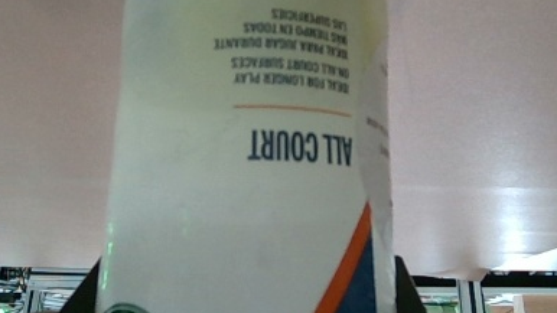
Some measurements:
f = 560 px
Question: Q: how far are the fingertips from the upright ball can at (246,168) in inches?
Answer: The distance from the fingertips to the upright ball can at (246,168) is 2.7 in.

